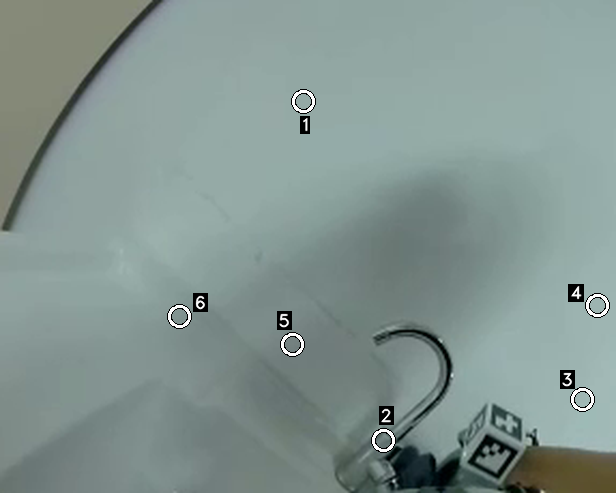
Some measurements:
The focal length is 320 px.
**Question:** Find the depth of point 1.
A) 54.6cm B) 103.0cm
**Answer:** A)

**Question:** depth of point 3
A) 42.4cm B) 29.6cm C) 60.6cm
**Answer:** A)

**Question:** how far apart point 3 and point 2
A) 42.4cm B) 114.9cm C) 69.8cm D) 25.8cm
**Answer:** A)

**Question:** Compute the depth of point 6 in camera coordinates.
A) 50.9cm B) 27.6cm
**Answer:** A)

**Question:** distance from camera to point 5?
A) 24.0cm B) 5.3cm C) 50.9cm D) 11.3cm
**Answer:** C)

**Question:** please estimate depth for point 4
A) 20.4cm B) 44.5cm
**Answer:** B)

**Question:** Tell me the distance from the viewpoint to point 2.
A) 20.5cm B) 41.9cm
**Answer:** B)

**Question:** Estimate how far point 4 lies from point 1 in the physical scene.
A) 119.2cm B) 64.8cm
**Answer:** B)

